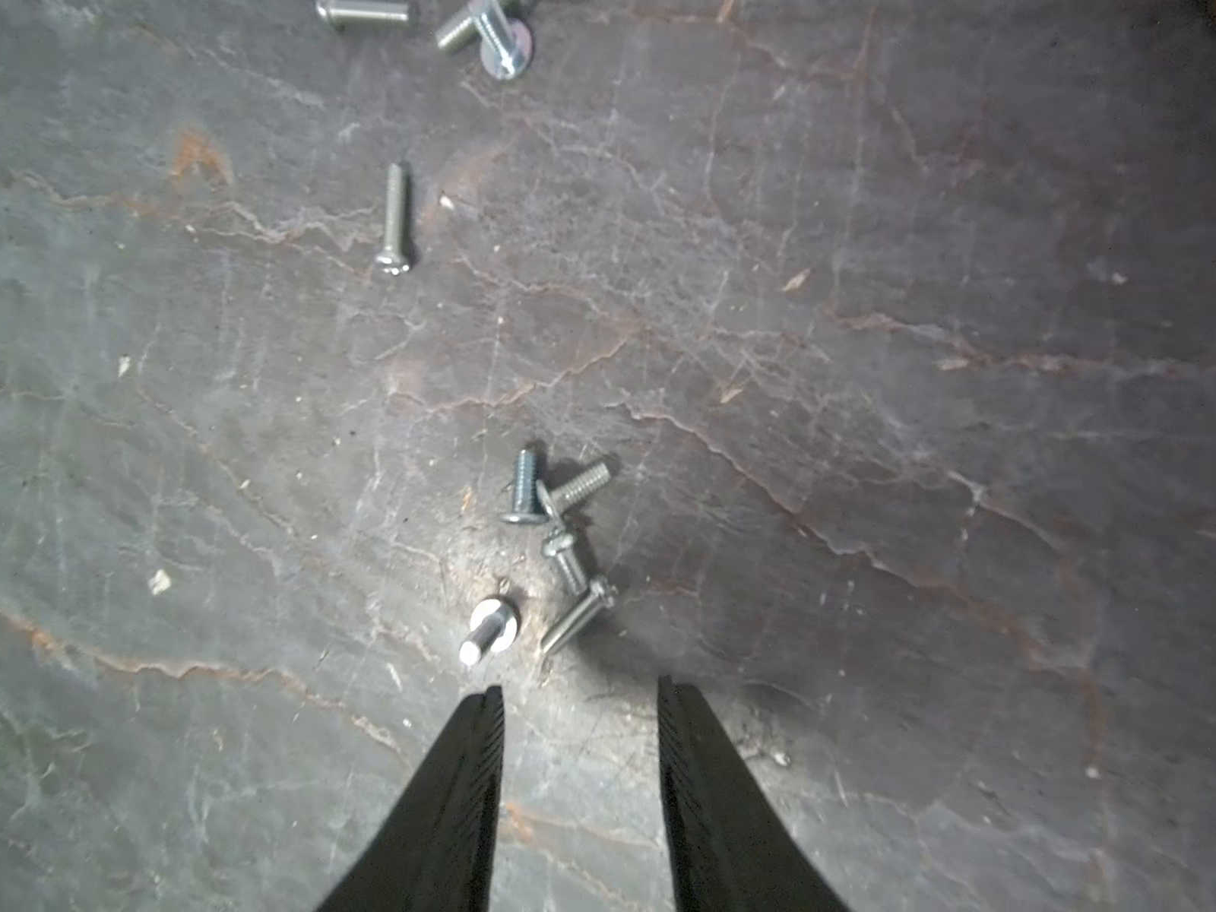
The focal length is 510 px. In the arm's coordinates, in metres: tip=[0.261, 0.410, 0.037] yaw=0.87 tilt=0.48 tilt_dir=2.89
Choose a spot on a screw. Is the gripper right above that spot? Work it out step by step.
Screw: pixel (599, 600)
Where the gripper would land: (606, 670)
Gap right in the picture ≈ -0.002 m
Gap up in the picture ≈ 0.016 m
Picture right, in the arm's axes = (cos(yaw), sin(yaw)) = (cos(0.87), sin(0.87)) = (0.645, 0.764)
Picture up, in the arm's axes = (-sin(yaw), cos(yaw)) = (-0.764, 0.645)
Move = gap right * picture right + gap up * picture up = -0.002 * (0.645, 0.764) + 0.016 * (-0.764, 0.645) = (-0.014, 0.009) m
Target = tip + move = (0.261, 0.410) + (-0.014, 0.009) = (0.247, 0.419) m
Length of the move = sqrt((-0.014)^2 + 0.009^2) = 0.017 m
Lined up (within 0.02 m)? 0.017 < 0.02, so yes
